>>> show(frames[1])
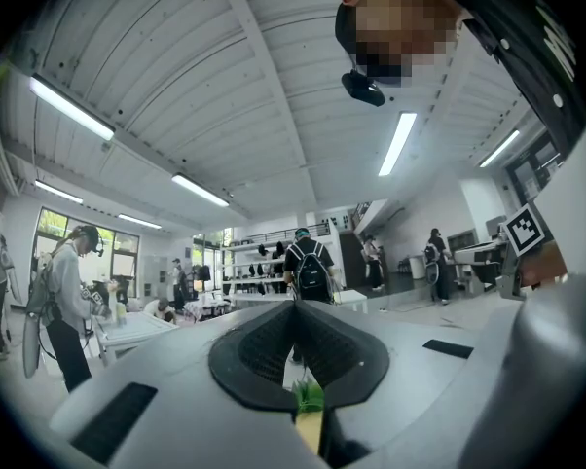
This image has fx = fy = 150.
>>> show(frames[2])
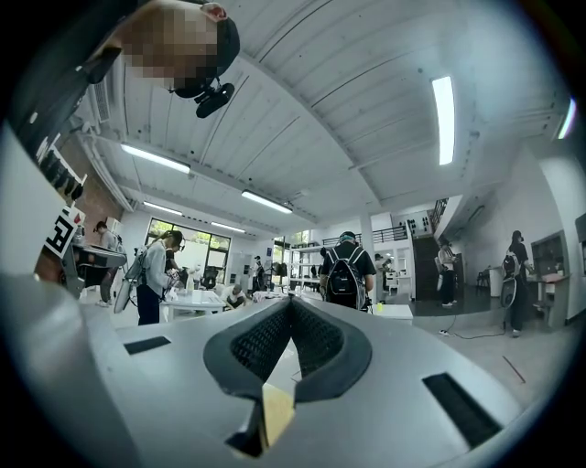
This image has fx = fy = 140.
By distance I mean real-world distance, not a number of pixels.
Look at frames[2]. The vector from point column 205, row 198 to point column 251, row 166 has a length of 1.98 metres.
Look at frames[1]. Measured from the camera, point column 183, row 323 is 2.65 metres away.
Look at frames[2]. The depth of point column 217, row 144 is 1.73 metres.
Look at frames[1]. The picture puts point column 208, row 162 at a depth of 1.95 metres.
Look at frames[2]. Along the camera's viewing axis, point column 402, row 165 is 1.83 metres out.
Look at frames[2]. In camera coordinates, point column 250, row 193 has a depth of 2.43 metres.
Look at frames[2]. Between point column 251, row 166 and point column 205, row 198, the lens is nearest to point column 251, row 166.
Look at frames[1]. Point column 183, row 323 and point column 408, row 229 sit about 6.92 metres from each other.
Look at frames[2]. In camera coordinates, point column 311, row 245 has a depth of 3.79 metres.
